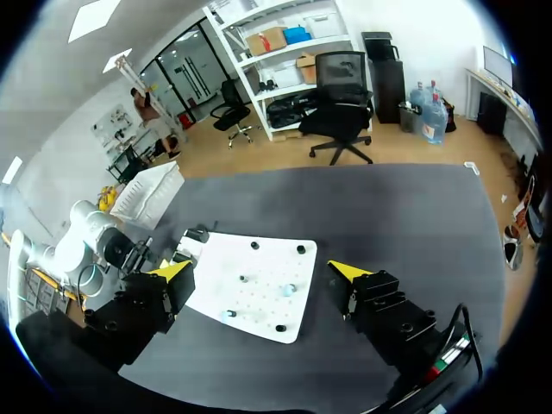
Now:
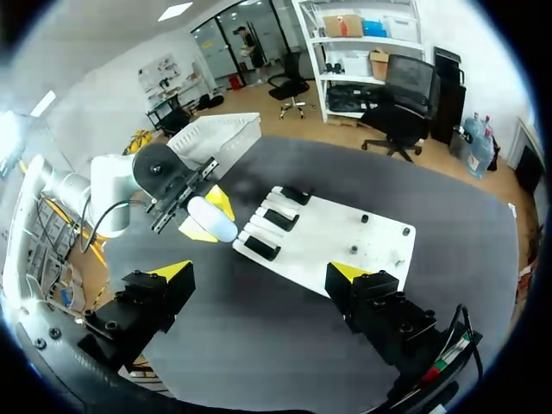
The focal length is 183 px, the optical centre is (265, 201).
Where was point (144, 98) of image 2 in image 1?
[103, 153]
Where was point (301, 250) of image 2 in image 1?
[203, 284]
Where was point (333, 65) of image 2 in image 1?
[266, 82]
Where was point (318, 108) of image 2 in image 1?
[263, 128]
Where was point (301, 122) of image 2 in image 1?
[249, 147]
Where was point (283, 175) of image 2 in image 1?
[195, 217]
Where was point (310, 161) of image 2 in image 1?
[218, 197]
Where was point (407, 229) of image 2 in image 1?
[302, 246]
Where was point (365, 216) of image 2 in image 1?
[254, 243]
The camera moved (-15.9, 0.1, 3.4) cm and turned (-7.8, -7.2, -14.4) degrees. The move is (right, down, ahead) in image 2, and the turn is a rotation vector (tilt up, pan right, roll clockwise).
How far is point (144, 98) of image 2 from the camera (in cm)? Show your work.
Same point in image 1: (103, 153)
Lens distortion: too large to triangulate
Depth ≈ 306.9 cm
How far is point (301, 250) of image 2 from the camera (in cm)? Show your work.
Same point in image 1: (203, 284)
Lens distortion: too large to triangulate
Depth ≈ 28.5 cm
